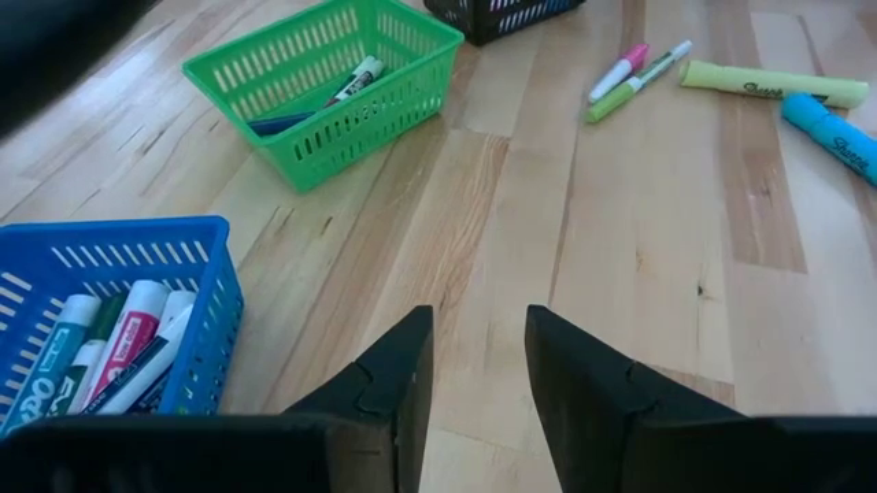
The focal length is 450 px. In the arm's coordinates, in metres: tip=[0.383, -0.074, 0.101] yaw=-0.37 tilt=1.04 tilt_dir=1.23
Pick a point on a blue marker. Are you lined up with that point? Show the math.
Blue marker: at (844, 141)
Spot straight below the gripper: (481, 452)
Offset right in the image ~ 0.239 m
Offset up in the image ~ 0.174 m
Image right, in the arm's axes = (cos(yaw), sin(yaw)) = (cos(-0.37), sin(-0.37)) = (0.932, -0.362)
Image up, in the arm's axes = (-sin(yaw), cos(yaw)) = (0.362, 0.932)
Move = offset right * image right + offset up * image up = 0.239 * (0.932, -0.362) + 0.174 * (0.362, 0.932) = (0.286, 0.076) m
New position = tip + move = (0.383, -0.074) + (0.286, 0.076) = (0.669, 0.002) m
Length of the move = sqrt(0.286**2 + 0.076**2) = 0.296 m
Lined up (within 0.02 m)? 0.296 >= 0.02, so no
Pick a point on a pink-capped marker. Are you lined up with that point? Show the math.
Pink-capped marker: at (632, 62)
Spot straight below the gripper: (481, 452)
Offset right in the image ~ 0.133 m
Offset up in the image ~ 0.274 m
Image right, in the arm's axes = (cos(yaw), sin(yaw)) = (cos(-0.37), sin(-0.37)) = (0.932, -0.362)
Image up, in the arm's axes = (-sin(yaw), cos(yaw)) = (0.362, 0.932)
Move = offset right * image right + offset up * image up = 0.133 * (0.932, -0.362) + 0.274 * (0.362, 0.932) = (0.223, 0.207) m
New position = tip + move = (0.383, -0.074) + (0.223, 0.207) = (0.606, 0.133) m
Length of the move = sqrt(0.223**2 + 0.207**2) = 0.304 m
Lined up (within 0.02 m)? 0.304 >= 0.02, so no
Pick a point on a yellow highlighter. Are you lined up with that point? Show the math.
Yellow highlighter: at (842, 93)
Spot straight below the gripper: (481, 452)
Offset right in the image ~ 0.264 m
Offset up in the image ~ 0.224 m
Image right, in the arm's axes = (cos(yaw), sin(yaw)) = (cos(-0.37), sin(-0.37)) = (0.932, -0.362)
Image up, in the arm's axes = (-sin(yaw), cos(yaw)) = (0.362, 0.932)
Move = offset right * image right + offset up * image up = 0.264 * (0.932, -0.362) + 0.224 * (0.362, 0.932) = (0.327, 0.113) m
New position = tip + move = (0.383, -0.074) + (0.327, 0.113) = (0.710, 0.039) m
Length of the move = sqrt(0.327**2 + 0.113**2) = 0.346 m
Lined up (within 0.02 m)? 0.346 >= 0.02, so no
